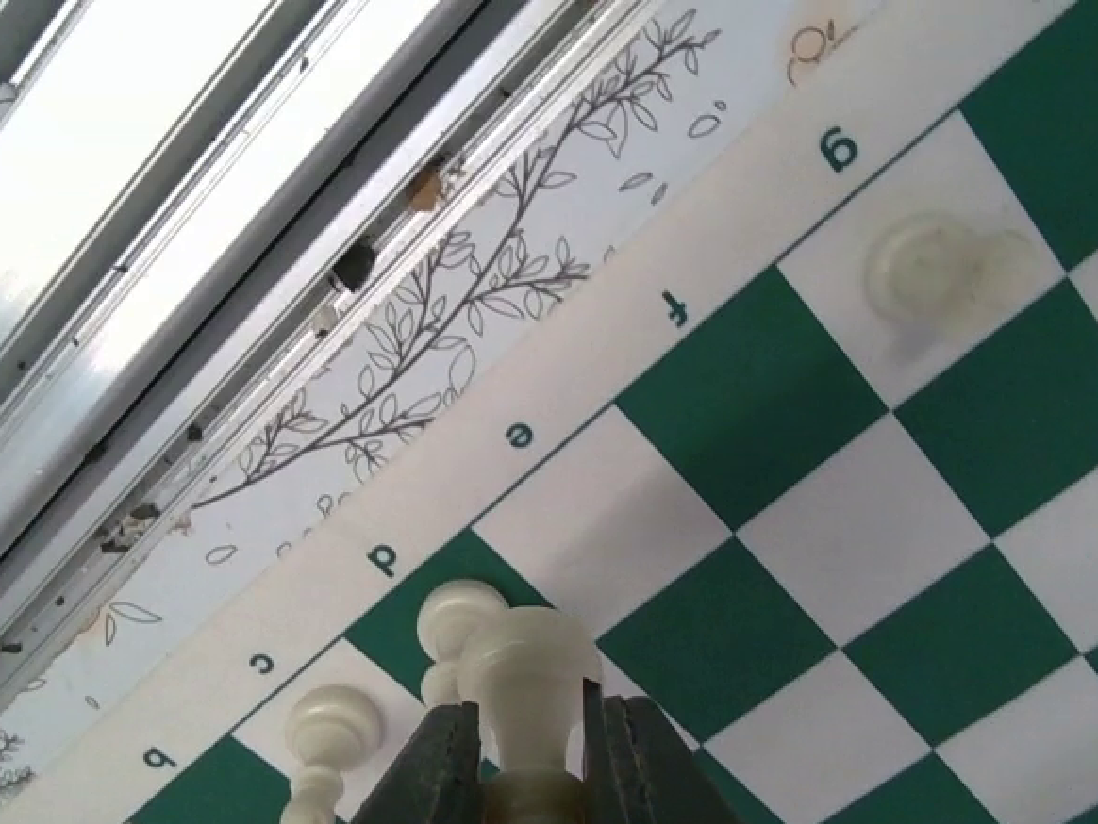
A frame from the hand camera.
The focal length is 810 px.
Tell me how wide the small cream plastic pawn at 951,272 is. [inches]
0.7 in
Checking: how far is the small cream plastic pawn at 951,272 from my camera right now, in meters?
0.140 m
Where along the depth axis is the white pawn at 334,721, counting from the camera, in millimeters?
170 mm
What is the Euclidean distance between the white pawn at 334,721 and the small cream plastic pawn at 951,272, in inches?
5.8 in
